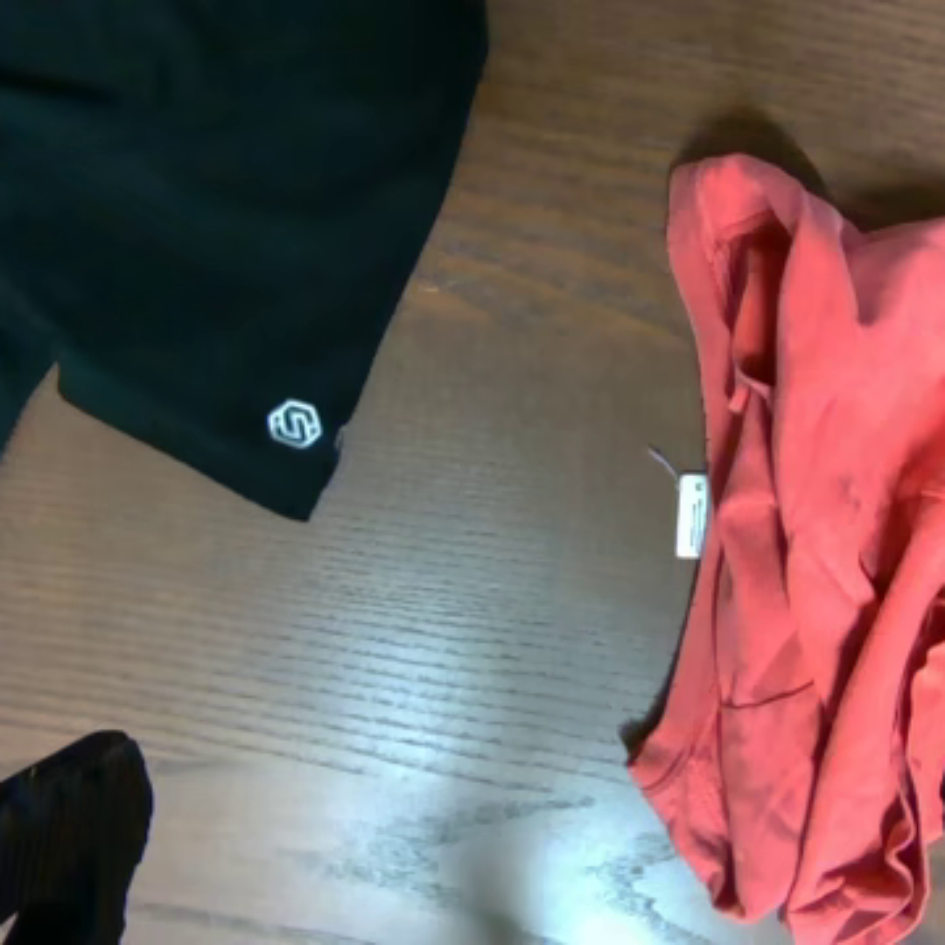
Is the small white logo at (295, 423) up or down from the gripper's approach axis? Down.
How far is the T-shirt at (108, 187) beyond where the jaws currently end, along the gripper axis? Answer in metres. Around 0.232 m.
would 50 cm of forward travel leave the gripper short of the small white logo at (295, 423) No.
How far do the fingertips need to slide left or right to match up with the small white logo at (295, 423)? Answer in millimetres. 92 mm left.
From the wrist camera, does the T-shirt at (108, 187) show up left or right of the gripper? Left.
